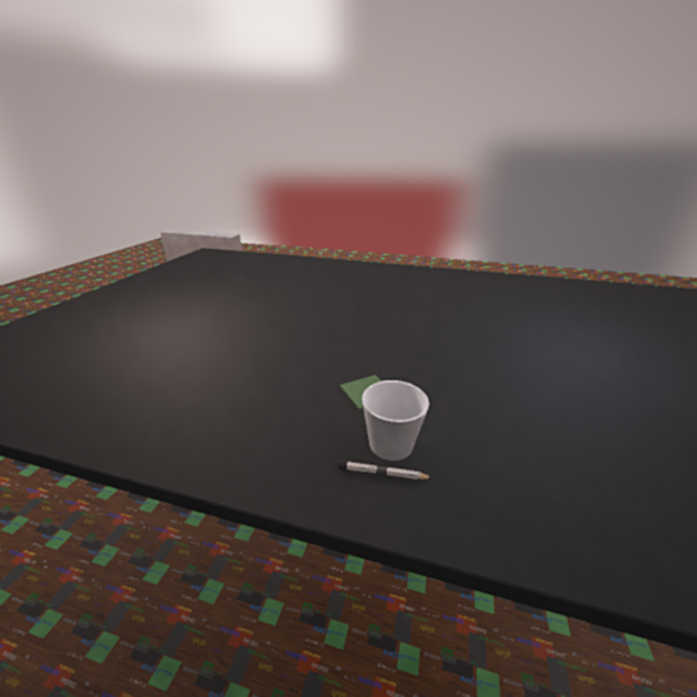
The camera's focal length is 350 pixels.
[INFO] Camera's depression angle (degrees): 30
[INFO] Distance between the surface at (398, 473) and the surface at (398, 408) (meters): 0.102
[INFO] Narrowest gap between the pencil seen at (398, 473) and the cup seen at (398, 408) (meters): 0.019
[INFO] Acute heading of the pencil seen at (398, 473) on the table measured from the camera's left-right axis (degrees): 10
